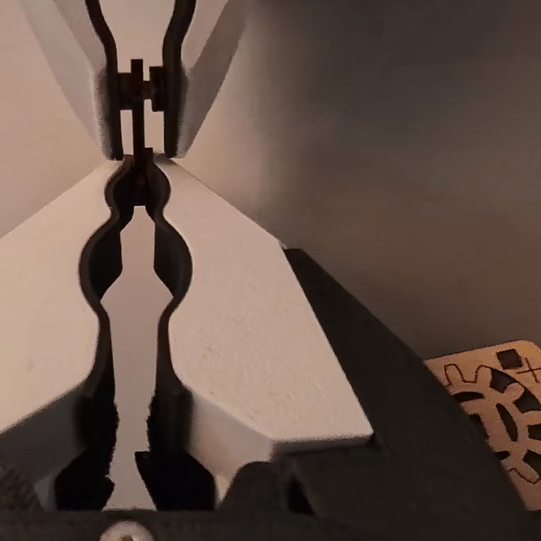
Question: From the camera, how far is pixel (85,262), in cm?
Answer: 8.8

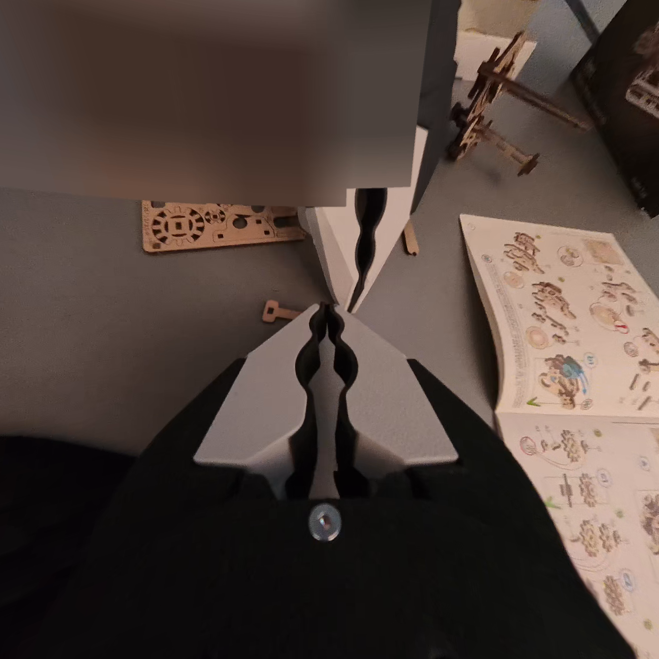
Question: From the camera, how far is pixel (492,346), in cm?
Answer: 18.5

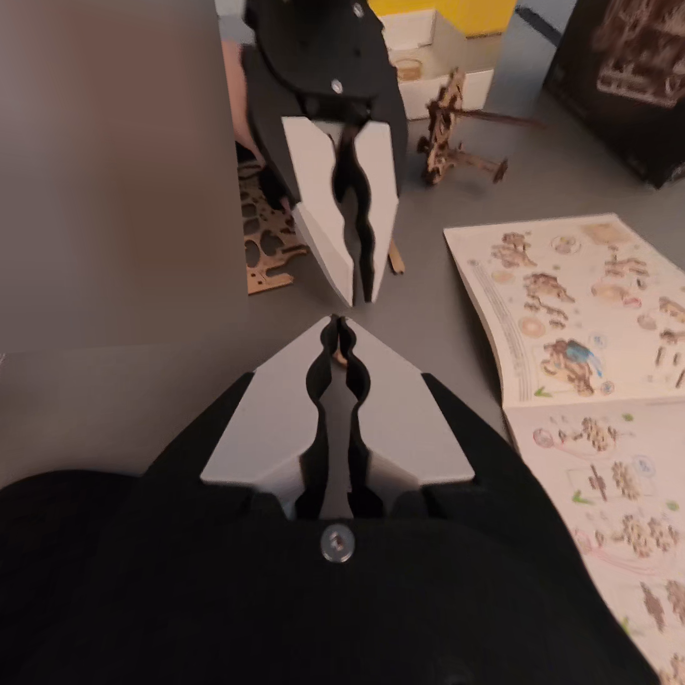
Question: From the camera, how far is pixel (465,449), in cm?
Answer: 7.1

